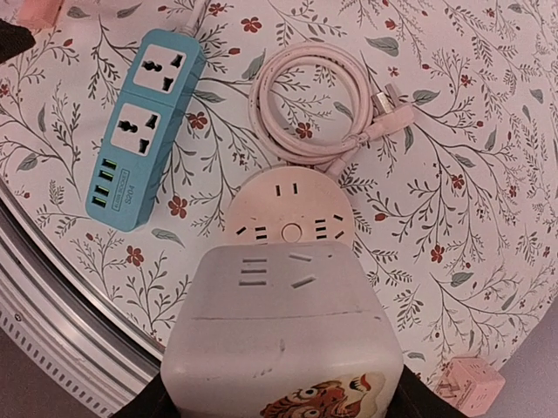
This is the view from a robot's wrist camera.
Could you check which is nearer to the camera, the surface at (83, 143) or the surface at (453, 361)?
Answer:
surface at (83, 143)
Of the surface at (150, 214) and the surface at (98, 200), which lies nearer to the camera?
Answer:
surface at (98, 200)
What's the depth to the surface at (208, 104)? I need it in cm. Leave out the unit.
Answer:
22.9
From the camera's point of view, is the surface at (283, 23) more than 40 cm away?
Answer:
No.
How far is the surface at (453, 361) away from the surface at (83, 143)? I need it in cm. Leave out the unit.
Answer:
47.2
